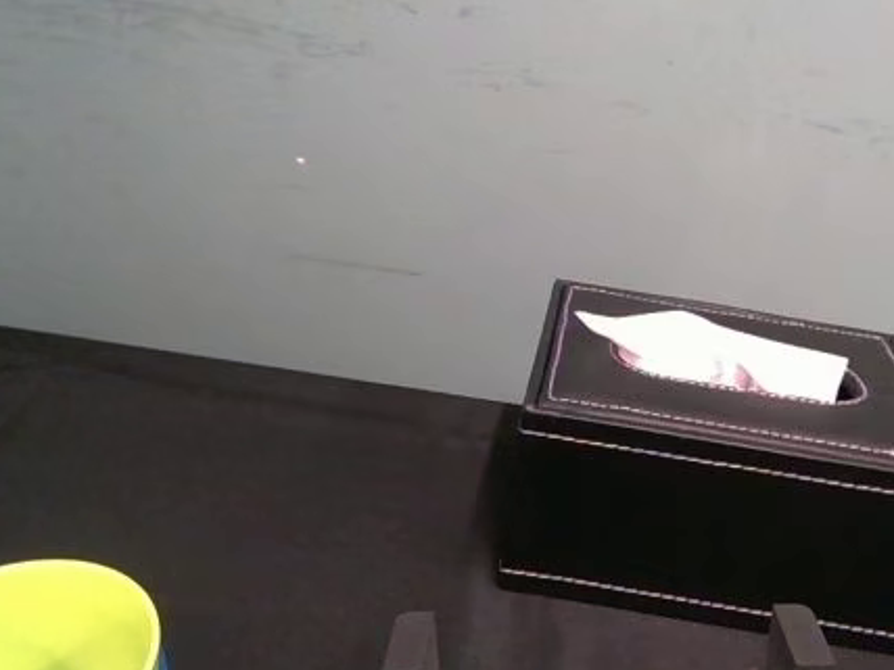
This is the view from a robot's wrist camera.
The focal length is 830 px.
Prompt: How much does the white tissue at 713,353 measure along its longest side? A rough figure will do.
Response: 111 mm.

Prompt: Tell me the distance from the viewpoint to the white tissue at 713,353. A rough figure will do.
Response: 359 mm.

